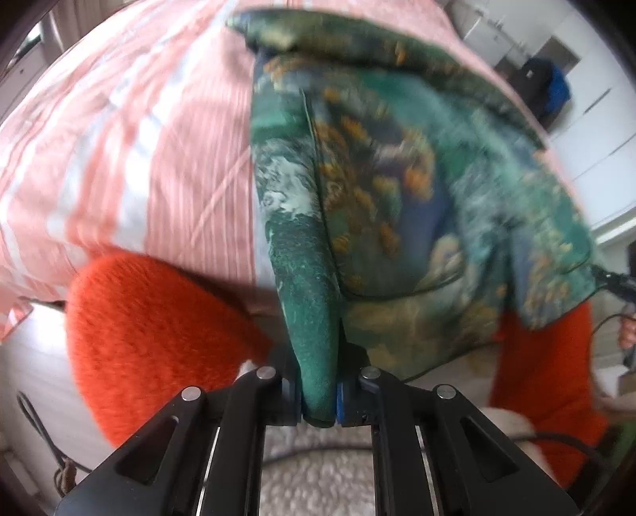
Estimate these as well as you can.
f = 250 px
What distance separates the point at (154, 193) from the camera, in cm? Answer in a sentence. I'd say 15.2 cm.
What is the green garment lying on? A bed with pink bedding
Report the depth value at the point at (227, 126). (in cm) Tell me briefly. About 17.7 cm.
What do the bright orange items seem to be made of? They seem to be made of a soft, fuzzy fabric.
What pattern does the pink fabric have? Striped
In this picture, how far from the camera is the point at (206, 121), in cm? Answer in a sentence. That's 17.4 cm.
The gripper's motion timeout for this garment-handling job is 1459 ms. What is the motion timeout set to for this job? 1459 ms
